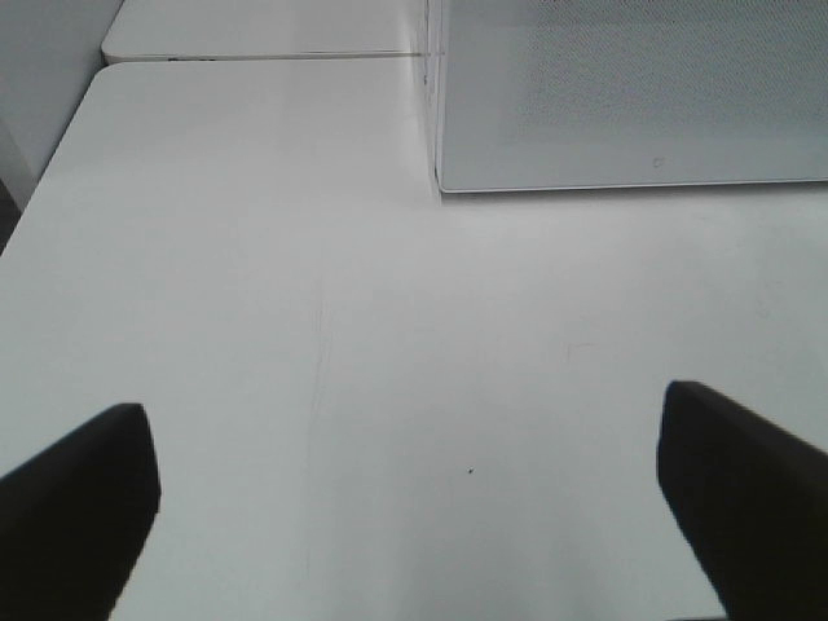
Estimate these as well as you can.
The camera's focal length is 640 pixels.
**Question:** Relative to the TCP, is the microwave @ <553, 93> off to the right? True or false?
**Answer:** True.

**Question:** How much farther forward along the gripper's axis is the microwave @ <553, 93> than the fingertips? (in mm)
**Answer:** 373 mm.

